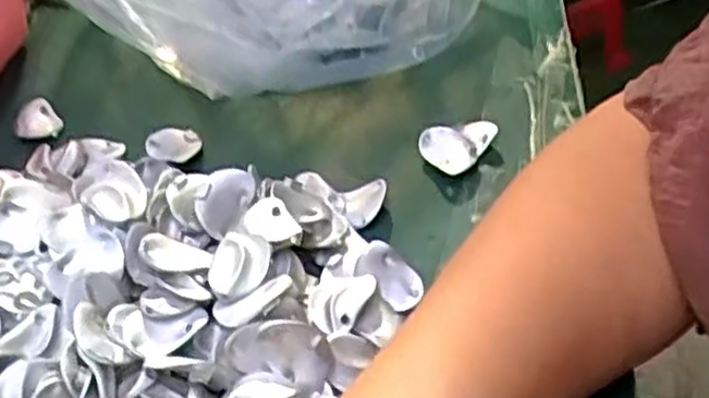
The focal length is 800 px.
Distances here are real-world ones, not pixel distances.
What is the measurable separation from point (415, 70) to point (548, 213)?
0.704 feet

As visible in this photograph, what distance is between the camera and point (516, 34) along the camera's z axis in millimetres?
505

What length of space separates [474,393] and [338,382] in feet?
0.365

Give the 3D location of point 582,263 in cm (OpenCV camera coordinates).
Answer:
(7.9, 2.2, 27.7)

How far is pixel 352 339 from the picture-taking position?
0.345 m

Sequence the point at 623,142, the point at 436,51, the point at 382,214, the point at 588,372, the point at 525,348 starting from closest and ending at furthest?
the point at 525,348 < the point at 588,372 < the point at 623,142 < the point at 382,214 < the point at 436,51

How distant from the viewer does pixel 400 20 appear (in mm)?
521

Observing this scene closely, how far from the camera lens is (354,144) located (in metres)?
0.453

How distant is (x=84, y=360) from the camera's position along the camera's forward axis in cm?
31.8

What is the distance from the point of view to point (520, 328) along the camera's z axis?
25.2 centimetres

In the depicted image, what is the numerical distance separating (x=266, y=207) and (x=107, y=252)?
7.4 centimetres

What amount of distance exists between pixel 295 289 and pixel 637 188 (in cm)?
15.0

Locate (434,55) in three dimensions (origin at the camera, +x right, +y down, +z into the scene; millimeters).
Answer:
(49, -89, 490)

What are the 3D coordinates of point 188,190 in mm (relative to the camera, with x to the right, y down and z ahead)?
(-77, -4, 369)

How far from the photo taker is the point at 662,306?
0.970 feet

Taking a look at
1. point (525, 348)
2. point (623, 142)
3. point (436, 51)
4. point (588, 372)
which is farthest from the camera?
point (436, 51)

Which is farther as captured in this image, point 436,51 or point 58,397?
point 436,51

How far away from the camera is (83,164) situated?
0.447 metres

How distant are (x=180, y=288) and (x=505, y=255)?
142mm

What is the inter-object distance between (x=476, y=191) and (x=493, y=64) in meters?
0.111

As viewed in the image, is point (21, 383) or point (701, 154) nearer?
point (701, 154)

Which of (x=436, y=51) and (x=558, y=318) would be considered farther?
(x=436, y=51)

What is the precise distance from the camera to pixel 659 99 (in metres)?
0.297
